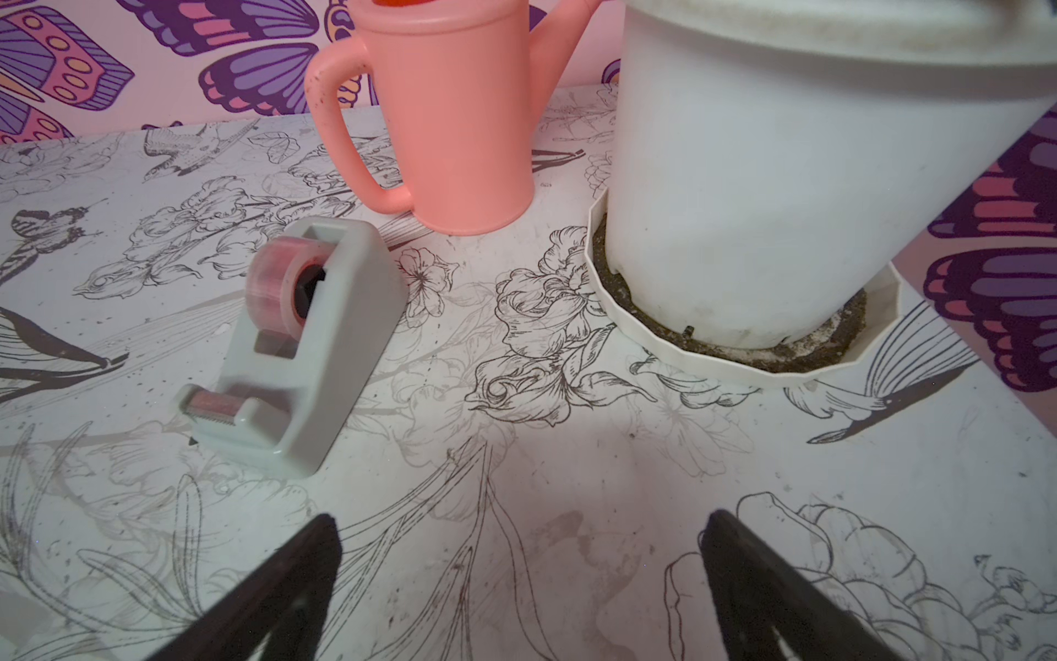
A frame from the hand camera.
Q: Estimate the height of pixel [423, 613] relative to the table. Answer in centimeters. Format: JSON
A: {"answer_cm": 0.0}
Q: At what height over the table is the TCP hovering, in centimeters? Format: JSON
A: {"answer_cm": 6.5}
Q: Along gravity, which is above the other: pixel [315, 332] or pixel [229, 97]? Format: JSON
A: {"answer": "pixel [315, 332]"}
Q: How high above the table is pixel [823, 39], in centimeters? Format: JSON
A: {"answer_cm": 13.8}
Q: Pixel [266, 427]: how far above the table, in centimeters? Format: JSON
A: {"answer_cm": 3.5}
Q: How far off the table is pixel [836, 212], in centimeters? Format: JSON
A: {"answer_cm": 9.0}
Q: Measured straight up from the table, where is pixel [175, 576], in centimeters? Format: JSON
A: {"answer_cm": 0.0}
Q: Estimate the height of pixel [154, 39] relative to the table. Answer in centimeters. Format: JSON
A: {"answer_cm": 6.5}
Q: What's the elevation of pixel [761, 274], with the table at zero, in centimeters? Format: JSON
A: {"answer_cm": 5.9}
